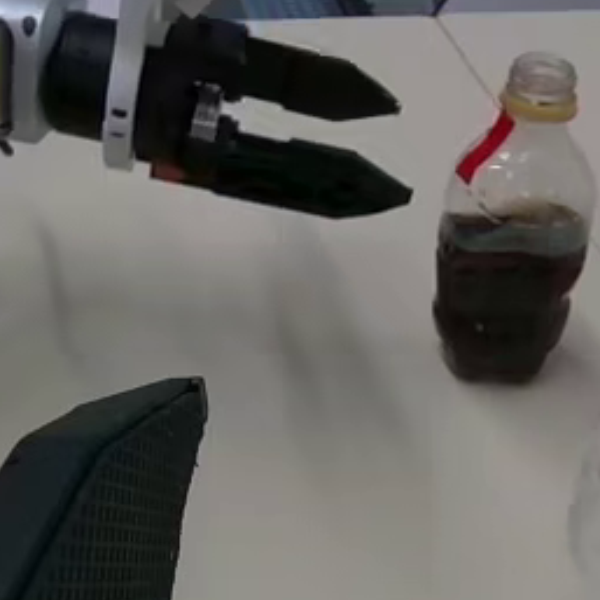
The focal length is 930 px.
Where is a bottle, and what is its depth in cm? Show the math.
Location: (521, 190)
Edge pixels: (443, 205), (588, 231)
Span in the image = √((588 - 443)² + (231 - 205)²) = 147 px
True span ≈ 6.1 cm
Depth = focal length × true span / span in the image = 930 × 6.1 / 147 = 38.6 cm
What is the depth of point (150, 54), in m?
0.332
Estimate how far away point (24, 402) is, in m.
0.402
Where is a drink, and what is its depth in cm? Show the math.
Location: (507, 269)
Edge pixels: (438, 288), (568, 294)
Span in the image = √((568 - 438)² + (294 - 288)²) = 130 px
True span ≈ 5.7 cm
Depth = focal length × true span / span in the image = 930 × 5.7 / 130 = 40.8 cm
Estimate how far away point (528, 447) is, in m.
0.412
